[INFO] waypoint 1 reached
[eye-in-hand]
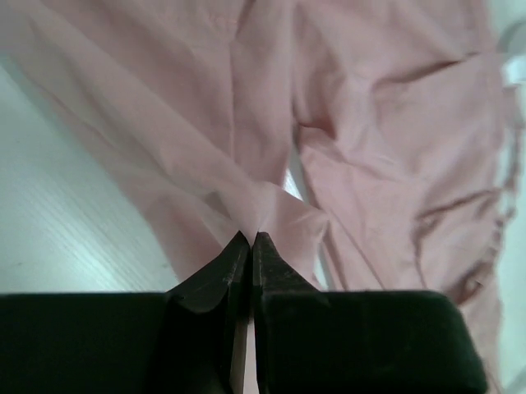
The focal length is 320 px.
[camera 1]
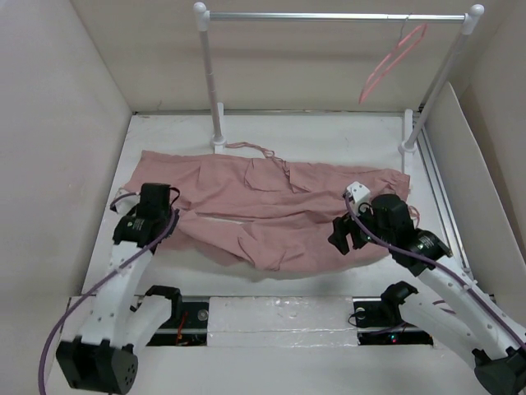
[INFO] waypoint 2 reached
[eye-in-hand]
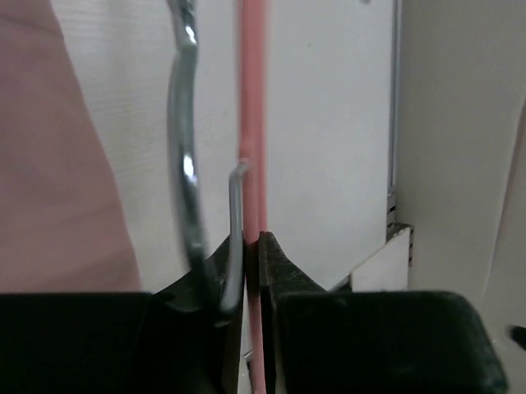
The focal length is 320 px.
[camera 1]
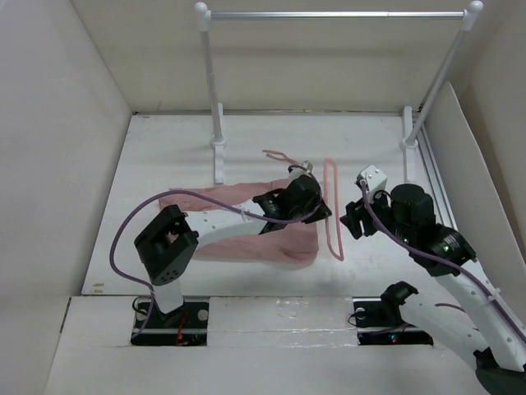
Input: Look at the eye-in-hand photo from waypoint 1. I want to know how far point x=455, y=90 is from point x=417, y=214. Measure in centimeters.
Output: 14
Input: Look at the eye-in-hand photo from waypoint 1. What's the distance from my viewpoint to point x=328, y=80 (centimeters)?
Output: 26
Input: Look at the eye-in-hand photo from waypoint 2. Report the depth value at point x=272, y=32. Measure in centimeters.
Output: 29
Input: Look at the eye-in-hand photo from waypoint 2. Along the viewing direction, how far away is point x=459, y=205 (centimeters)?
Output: 53
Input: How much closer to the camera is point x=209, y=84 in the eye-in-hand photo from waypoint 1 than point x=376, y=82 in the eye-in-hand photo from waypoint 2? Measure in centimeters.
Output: 20
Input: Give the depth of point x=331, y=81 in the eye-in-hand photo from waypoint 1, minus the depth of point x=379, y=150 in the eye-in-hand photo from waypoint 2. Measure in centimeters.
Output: -22
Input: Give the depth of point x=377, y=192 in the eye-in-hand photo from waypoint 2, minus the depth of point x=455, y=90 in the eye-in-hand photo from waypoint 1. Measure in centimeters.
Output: 20
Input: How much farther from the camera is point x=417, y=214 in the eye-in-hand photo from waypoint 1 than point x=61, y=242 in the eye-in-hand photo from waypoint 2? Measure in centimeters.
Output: 19
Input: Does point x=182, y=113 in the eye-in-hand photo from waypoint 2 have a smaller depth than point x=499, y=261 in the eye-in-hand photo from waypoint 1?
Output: yes
